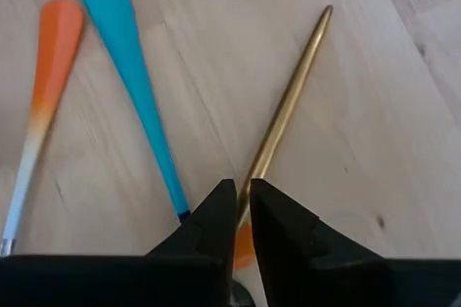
Estimate the straight-line distance from the gripper tips to the gold fork at (286, 104). Use centimetres. Just the number. 4.3
Current distance from fingertips to the orange handle at (243, 248) in centimetres? Just the number. 2.8
